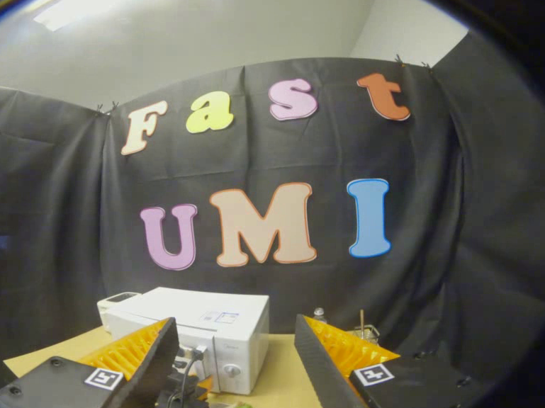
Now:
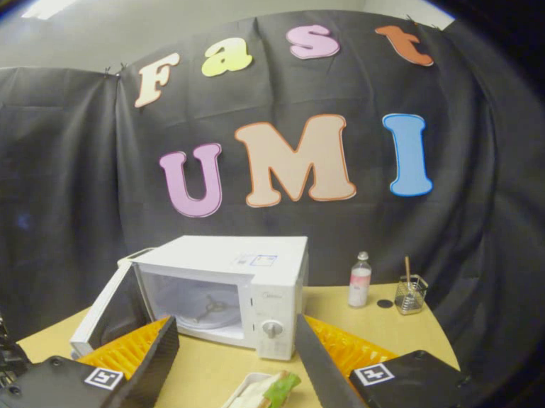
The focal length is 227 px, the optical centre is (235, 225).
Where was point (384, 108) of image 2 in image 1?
[351, 172]
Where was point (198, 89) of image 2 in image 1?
[181, 145]
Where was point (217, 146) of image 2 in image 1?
[193, 208]
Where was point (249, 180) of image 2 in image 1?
[220, 242]
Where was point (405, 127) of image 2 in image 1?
[368, 192]
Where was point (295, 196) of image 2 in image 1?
[260, 258]
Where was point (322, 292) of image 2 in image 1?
[282, 341]
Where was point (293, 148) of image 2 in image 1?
[261, 215]
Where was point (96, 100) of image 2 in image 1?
[86, 141]
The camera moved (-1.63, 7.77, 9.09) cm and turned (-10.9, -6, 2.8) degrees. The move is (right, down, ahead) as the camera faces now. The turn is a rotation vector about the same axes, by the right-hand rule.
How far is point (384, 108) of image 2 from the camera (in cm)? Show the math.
In image 1: (351, 172)
Lens distortion: too large to triangulate
Estimated depth: about 52.3 cm
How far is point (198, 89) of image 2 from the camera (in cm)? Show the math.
In image 1: (181, 145)
Lens distortion: too large to triangulate
Estimated depth: about 76.2 cm
